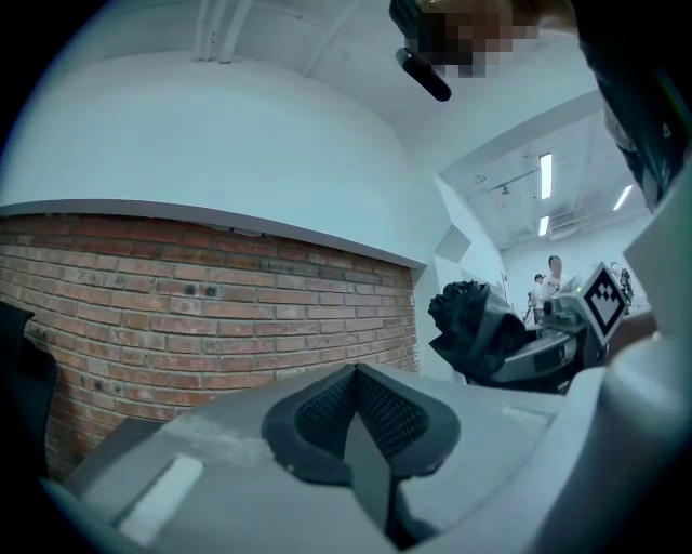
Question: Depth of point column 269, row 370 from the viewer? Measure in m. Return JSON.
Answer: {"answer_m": 0.485}

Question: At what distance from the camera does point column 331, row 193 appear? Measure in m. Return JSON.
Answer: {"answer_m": 0.637}

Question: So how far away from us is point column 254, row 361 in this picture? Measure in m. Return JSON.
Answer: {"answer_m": 0.465}

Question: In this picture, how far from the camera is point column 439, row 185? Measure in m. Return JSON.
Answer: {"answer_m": 0.944}

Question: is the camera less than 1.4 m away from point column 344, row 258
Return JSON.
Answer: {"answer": true}

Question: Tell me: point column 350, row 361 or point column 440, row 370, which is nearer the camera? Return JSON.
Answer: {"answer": "point column 350, row 361"}

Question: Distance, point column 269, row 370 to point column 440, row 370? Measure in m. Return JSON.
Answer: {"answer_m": 0.886}

